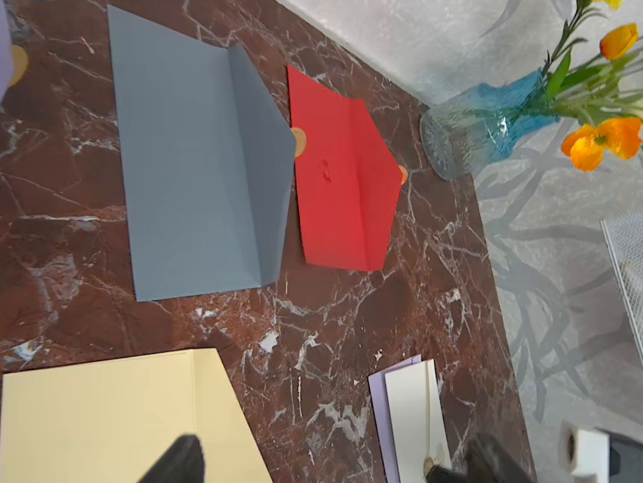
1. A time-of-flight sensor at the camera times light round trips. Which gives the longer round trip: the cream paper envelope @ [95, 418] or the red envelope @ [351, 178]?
the red envelope
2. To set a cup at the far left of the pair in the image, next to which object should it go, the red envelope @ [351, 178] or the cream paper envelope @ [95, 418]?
the cream paper envelope
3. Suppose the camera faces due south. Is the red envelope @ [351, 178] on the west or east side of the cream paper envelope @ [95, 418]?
west
